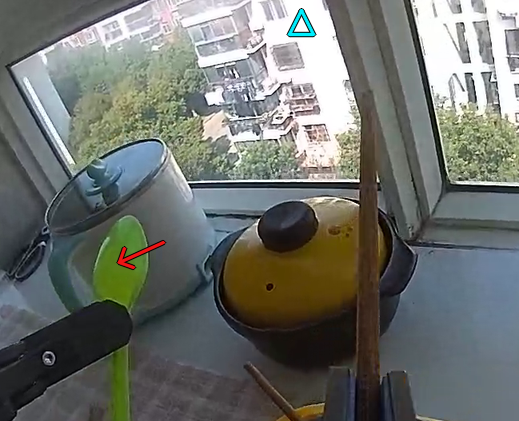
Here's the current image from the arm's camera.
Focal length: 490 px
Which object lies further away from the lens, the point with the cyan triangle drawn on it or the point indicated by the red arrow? The point with the cyan triangle drawn on it.
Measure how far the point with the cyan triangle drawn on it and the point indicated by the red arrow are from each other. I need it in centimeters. 35.6 cm.
